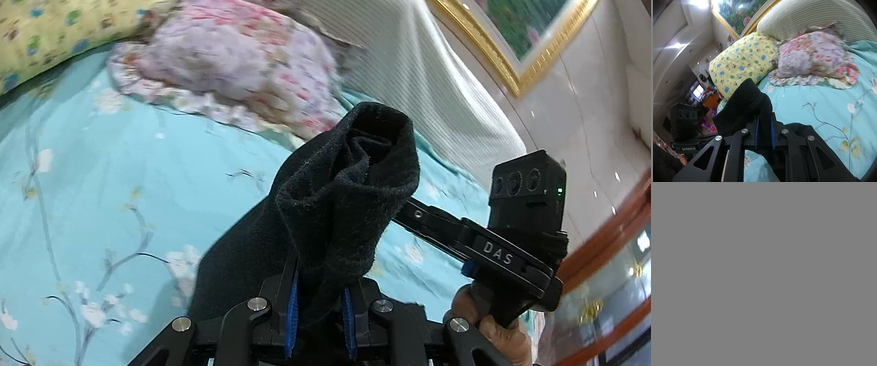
Q1. The turquoise flowered sheet seen at (x=821, y=105) and the spot at (x=718, y=50): which one is nearer to the camera?
A1. the turquoise flowered sheet seen at (x=821, y=105)

Q2. The pink floral pillow seen at (x=814, y=59) and the yellow printed pillow seen at (x=744, y=59): which one is nearer to the camera?
A2. the pink floral pillow

Q3. The spot at (x=753, y=104) and the spot at (x=777, y=110): which one is nearer to the camera?
A3. the spot at (x=753, y=104)

